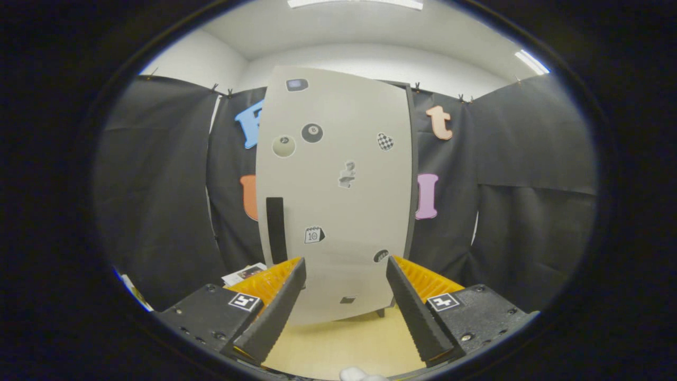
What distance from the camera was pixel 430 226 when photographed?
0.965 metres

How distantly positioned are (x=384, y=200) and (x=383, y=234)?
0.096 m

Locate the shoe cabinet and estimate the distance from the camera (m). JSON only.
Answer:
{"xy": [338, 211], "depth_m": 0.344}

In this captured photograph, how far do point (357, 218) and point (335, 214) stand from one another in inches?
2.14

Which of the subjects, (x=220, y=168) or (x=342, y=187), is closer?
(x=342, y=187)

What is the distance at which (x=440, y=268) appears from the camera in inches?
38.16

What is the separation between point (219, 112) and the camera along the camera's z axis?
0.824m

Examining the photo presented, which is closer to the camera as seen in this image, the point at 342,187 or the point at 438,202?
the point at 342,187

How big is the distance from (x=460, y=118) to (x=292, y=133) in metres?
1.235

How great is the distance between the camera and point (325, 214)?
0.332 metres

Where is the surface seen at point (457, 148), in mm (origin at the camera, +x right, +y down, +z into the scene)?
(765, -332, 918)

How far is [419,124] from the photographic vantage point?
0.940 metres

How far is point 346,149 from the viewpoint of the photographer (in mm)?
339

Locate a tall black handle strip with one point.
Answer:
(275, 228)

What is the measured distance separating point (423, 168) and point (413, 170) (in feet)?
2.044

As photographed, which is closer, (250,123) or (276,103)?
(276,103)

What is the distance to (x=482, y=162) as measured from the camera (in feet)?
2.844

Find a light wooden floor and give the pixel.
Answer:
[338, 346]

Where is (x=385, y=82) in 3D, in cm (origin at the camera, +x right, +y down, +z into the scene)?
(12.8, -38.0, 39.7)

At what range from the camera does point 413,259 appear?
986 mm
